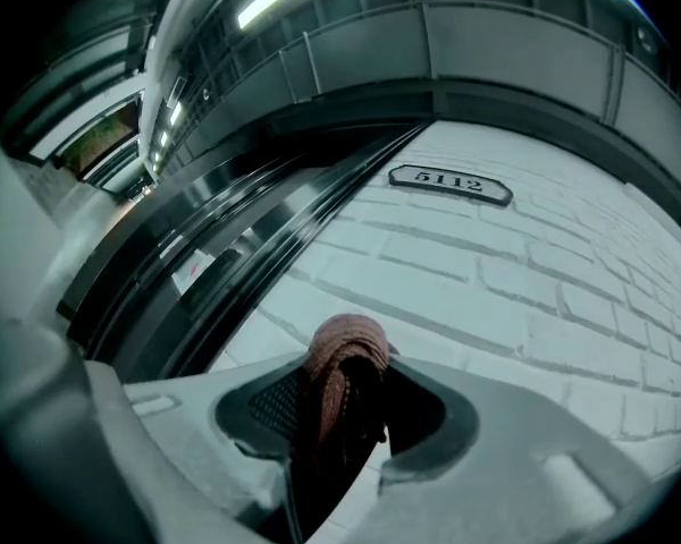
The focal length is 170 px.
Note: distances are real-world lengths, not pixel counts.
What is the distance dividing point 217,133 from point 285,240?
3575 mm

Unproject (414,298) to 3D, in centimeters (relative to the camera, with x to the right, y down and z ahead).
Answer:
(7.9, 2.9, 17.2)

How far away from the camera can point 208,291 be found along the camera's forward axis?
187mm

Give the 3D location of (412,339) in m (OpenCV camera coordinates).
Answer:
(0.067, 0.064, 0.148)

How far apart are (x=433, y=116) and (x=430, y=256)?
5.462 feet

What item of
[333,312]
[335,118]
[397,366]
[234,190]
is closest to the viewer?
[397,366]

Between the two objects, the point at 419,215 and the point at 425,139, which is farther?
the point at 425,139

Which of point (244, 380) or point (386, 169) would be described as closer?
point (244, 380)

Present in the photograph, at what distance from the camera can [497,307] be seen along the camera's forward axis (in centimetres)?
14.0

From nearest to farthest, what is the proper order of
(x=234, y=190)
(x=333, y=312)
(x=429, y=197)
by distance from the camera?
1. (x=333, y=312)
2. (x=429, y=197)
3. (x=234, y=190)

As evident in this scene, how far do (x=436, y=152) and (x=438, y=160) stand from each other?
3.64 inches

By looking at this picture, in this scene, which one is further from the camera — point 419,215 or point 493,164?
point 493,164

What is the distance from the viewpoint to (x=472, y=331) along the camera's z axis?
13.5 centimetres

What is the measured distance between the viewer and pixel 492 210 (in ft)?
0.75

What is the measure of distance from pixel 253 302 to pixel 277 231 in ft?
0.33

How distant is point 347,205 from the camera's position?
1.025 ft

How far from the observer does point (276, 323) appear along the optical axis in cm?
19.0

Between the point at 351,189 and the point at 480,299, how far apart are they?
11.50 inches

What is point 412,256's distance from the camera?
208 mm

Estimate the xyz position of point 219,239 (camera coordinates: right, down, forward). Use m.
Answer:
(-0.612, -0.160, 0.763)

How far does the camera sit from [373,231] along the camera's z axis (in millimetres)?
252

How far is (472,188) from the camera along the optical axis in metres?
0.27

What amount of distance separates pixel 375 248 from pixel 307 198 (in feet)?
0.49
